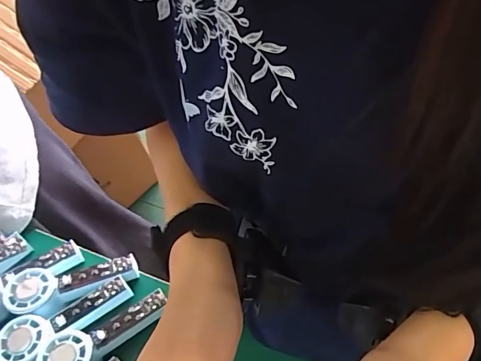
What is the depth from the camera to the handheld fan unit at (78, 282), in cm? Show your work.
Edge pixels: (2, 293), (138, 275)
Real size across the view ≈ 18.1 cm
Size in the image = √((138 − 2)² + (293 − 275)²) = 137 px
Focal length ≈ 410 px
Depth = focal length × real size / size in the image = 410 × 18.1 / 137 = 54.2 cm
